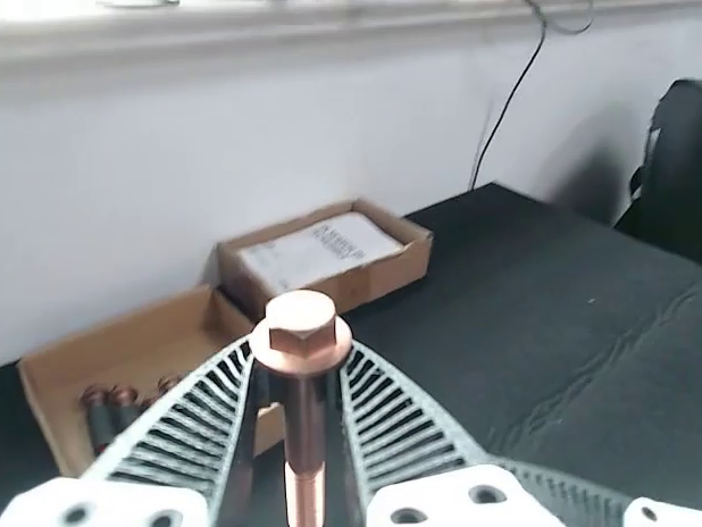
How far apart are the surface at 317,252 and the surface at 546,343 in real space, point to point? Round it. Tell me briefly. The distance is about 26 centimeters.
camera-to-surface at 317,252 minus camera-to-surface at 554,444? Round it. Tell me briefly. 12 centimeters more distance.
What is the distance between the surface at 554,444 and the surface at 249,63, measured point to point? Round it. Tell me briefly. That's roughly 41 centimeters.
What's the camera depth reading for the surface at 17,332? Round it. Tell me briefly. Depth: 41 centimeters.
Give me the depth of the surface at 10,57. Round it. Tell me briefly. Roughly 32 centimeters.
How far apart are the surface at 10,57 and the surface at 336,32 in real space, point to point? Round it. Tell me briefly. Somewhere around 28 centimeters.
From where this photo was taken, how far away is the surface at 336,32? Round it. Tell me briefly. It's about 49 centimeters away.
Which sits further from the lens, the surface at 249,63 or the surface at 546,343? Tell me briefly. The surface at 546,343, I'd say.
